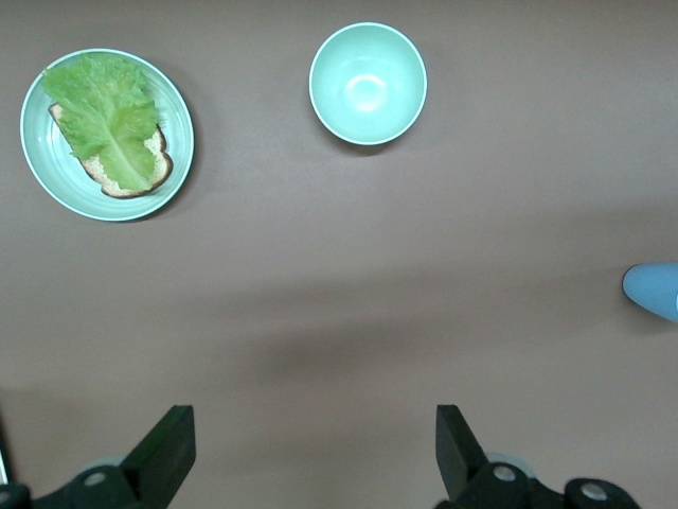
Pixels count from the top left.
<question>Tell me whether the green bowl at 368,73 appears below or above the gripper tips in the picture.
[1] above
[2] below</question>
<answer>[1]</answer>
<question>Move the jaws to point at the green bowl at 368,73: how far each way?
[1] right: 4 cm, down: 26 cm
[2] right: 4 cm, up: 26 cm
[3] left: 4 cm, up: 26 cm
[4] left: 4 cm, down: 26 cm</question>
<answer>[2]</answer>
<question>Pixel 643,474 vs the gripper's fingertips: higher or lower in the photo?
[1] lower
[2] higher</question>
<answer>[1]</answer>
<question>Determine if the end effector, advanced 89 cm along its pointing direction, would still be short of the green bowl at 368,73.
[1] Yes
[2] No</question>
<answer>[2]</answer>
